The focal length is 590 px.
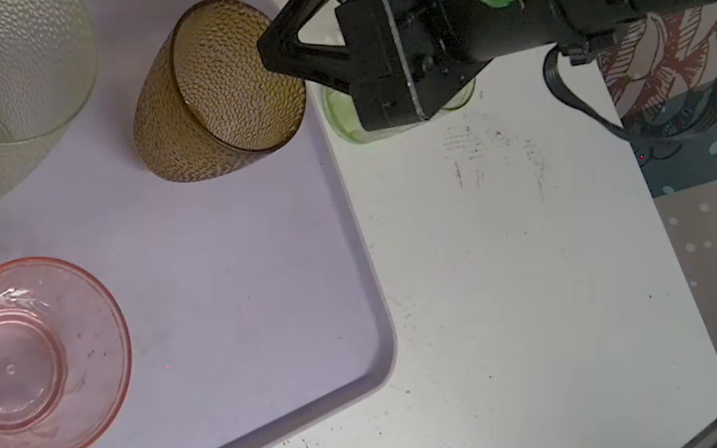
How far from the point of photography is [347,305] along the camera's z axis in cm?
40.8

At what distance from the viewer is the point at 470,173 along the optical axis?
52.9 cm

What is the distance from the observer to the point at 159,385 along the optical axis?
309 mm

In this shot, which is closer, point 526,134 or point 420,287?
point 420,287

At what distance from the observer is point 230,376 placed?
339 millimetres

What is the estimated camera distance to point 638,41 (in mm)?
740

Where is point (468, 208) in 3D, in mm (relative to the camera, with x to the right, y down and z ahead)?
(79, -11, 517)

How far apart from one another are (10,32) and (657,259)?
2.007ft

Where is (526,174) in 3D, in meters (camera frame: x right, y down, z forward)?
(0.132, -0.040, 0.575)

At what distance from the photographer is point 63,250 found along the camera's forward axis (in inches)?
11.42

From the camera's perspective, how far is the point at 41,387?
0.264 metres

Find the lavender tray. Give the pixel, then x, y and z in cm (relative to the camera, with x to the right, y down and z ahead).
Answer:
(247, 307), at (-6.7, 4.7, 35.7)

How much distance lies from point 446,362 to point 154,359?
0.222m

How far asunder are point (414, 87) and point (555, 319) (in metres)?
0.371

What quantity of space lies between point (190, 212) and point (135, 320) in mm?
72

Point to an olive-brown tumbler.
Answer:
(212, 104)

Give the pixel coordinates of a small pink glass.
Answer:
(33, 362)

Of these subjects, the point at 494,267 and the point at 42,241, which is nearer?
the point at 42,241

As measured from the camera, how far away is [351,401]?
0.383 m

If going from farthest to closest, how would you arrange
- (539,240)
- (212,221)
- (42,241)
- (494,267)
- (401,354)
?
1. (539,240)
2. (494,267)
3. (401,354)
4. (212,221)
5. (42,241)
